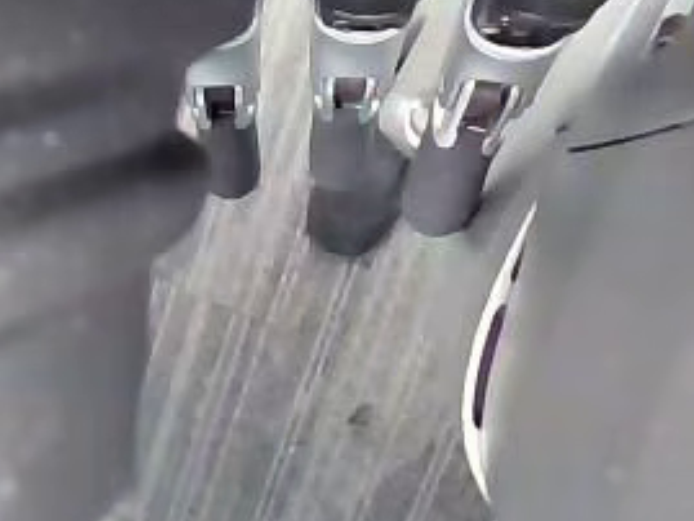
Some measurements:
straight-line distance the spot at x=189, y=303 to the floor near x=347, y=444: 0.180 metres
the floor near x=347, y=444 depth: 0.683 metres
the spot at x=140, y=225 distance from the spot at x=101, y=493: 0.026 metres
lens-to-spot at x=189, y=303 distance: 0.648 metres
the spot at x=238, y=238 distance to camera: 0.629 metres
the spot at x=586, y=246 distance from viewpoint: 0.188 metres
